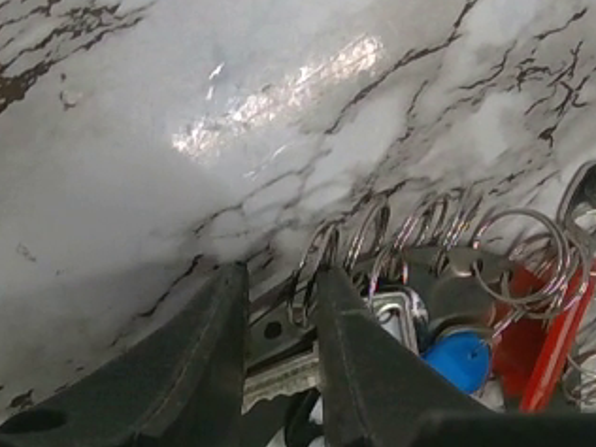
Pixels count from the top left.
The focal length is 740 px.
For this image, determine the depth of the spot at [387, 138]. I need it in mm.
about 163 mm
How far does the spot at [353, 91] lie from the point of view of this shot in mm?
about 155 mm
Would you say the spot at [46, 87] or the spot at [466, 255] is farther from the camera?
the spot at [466, 255]
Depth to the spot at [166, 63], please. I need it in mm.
about 135 mm
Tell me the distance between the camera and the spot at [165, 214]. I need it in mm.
about 145 mm
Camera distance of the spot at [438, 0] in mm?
about 156 mm
